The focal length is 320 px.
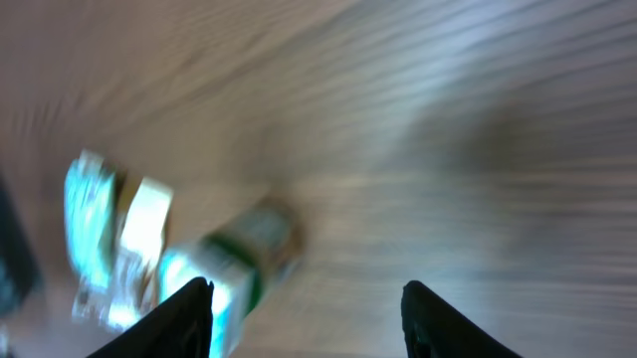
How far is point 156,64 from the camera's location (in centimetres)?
29.9

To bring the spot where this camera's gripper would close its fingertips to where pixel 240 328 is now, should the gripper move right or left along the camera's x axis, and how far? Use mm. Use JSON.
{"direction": "left", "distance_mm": 51}

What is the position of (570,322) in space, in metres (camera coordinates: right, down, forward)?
(0.166, 0.095, 0.208)

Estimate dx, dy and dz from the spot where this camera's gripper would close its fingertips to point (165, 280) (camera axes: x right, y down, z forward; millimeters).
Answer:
(-93, 30, 105)

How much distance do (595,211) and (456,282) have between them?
9.6 centimetres

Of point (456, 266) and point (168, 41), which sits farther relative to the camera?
point (168, 41)

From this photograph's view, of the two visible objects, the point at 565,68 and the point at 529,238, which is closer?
the point at 565,68

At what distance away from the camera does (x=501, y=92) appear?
7.41 inches

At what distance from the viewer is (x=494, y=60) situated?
185 millimetres

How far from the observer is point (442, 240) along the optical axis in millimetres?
229

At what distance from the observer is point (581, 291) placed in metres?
0.200

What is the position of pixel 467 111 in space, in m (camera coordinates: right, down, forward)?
(0.094, -0.041, 0.199)

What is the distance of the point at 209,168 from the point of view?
1.012 ft

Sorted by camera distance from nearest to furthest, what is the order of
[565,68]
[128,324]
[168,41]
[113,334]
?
[565,68] → [168,41] → [128,324] → [113,334]

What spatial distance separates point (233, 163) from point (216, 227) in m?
0.077

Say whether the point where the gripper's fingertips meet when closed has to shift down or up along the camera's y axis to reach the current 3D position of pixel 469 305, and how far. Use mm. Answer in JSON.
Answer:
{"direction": "down", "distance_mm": 59}

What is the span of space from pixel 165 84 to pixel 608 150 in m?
0.335

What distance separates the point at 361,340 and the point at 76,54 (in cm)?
41.6

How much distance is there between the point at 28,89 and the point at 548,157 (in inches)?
21.97

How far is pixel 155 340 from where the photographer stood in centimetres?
6.2

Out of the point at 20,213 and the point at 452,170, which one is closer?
the point at 452,170

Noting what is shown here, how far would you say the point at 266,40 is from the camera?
0.243 m

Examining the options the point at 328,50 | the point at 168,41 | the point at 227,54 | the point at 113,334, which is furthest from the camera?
the point at 113,334

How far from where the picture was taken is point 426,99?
0.207m

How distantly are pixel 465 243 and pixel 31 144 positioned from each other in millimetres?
554

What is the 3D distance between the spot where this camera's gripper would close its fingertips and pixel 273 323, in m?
0.270

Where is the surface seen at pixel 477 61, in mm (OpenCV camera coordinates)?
(95, -68, 189)
